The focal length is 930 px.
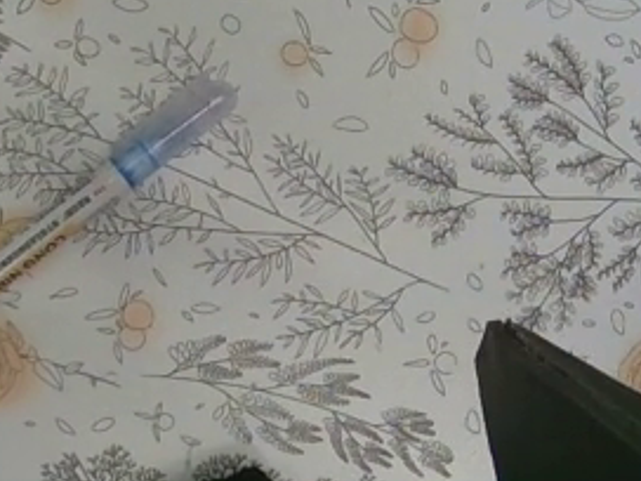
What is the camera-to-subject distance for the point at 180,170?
291 millimetres

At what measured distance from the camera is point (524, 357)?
0.426 ft

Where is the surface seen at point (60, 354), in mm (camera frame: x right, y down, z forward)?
(-83, 36, 289)

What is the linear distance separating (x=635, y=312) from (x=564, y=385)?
23.7 centimetres

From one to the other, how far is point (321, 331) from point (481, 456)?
0.245 ft

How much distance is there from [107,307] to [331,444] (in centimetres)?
8.9

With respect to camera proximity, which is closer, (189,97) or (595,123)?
(189,97)

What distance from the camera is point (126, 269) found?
29.1 centimetres

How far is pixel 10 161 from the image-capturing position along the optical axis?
27.8 centimetres

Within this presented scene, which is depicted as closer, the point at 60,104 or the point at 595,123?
the point at 60,104

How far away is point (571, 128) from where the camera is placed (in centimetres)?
32.3

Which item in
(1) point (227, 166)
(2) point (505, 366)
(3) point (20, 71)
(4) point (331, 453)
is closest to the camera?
(2) point (505, 366)

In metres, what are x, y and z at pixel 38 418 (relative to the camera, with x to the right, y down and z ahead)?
(-0.090, 0.057, 0.290)

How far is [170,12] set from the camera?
284mm

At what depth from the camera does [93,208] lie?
0.276 meters

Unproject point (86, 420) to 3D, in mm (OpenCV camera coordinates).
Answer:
(-76, 58, 294)

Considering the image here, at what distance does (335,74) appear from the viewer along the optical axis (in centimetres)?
30.0

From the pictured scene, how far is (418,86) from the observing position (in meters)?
0.307

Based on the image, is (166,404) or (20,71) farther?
(166,404)

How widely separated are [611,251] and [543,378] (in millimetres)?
223

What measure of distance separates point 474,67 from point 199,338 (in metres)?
0.127

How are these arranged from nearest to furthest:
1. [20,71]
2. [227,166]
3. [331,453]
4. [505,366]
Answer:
[505,366] < [20,71] < [227,166] < [331,453]

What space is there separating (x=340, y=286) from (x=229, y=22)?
0.093 metres
